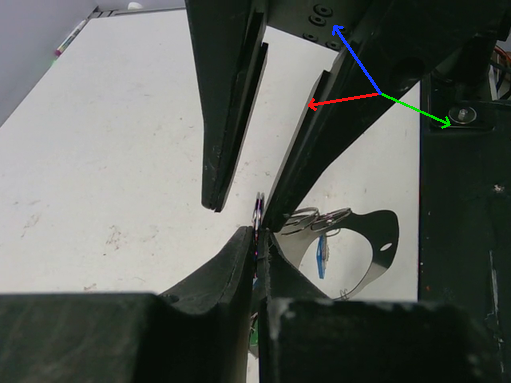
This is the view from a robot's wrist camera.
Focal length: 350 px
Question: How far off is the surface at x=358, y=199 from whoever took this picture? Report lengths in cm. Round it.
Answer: 38

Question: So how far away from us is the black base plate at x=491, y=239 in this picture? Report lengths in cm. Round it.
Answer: 32

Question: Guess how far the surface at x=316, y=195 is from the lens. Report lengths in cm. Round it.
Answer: 40

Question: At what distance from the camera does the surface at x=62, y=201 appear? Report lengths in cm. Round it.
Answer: 49

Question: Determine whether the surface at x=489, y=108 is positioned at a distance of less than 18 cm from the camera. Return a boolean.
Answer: False

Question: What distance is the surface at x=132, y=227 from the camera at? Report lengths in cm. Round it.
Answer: 44

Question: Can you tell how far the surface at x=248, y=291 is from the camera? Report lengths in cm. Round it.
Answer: 12

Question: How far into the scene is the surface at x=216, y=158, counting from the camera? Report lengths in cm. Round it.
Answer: 12

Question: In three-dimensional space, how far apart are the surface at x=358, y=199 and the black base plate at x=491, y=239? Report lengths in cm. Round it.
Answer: 13

